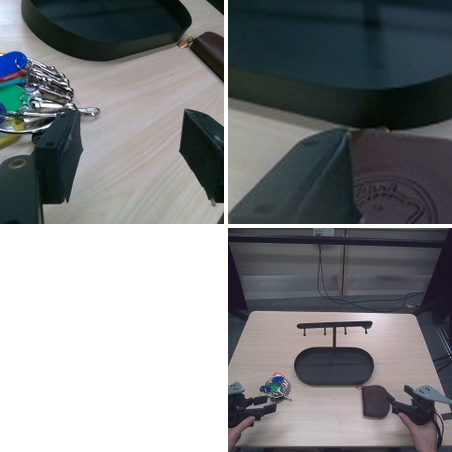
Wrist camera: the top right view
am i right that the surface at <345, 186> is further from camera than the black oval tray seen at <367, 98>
No.
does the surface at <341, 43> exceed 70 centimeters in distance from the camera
No.
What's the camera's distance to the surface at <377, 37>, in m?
Roughly 0.306 meters.
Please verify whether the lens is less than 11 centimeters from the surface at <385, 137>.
No.
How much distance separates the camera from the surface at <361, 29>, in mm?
Roughly 318 millimeters.
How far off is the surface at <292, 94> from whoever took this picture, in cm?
Roughly 25.9 centimeters.
